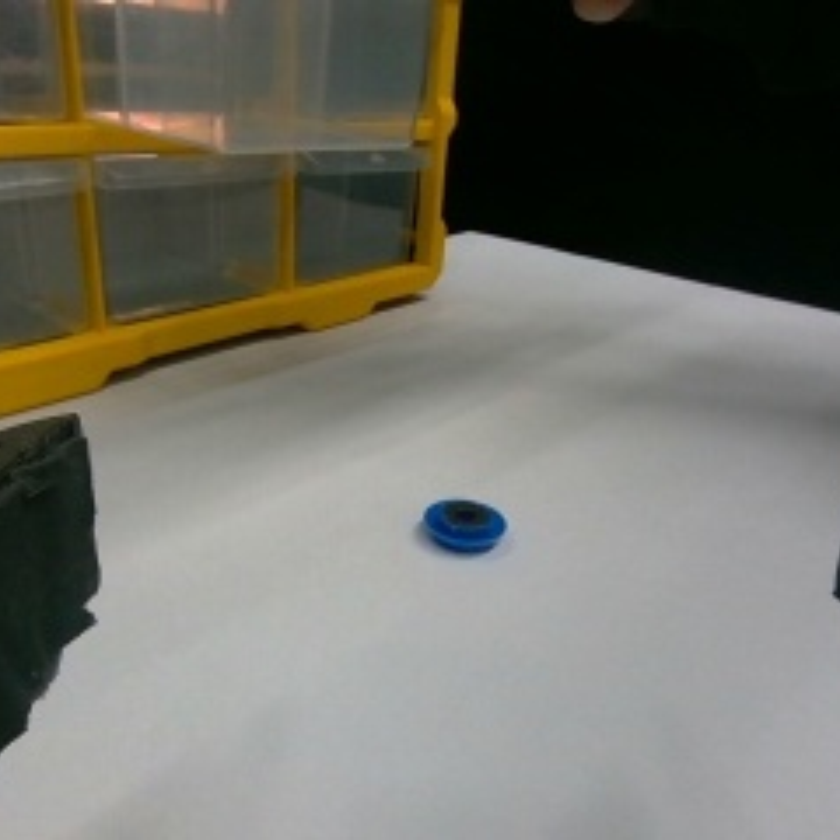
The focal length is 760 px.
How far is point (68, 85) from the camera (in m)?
0.319
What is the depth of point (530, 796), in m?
0.177
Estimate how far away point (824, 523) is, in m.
0.301
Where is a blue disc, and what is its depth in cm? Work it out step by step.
Position in the image: (463, 523)
Edges: (425, 526), (505, 526)
Span in pixels = 505 - 425 = 80 px
Real span ≈ 2.8 cm
Depth = focal length × real span / span in pixels = 760 × 2.8 / 80 = 26.6 cm
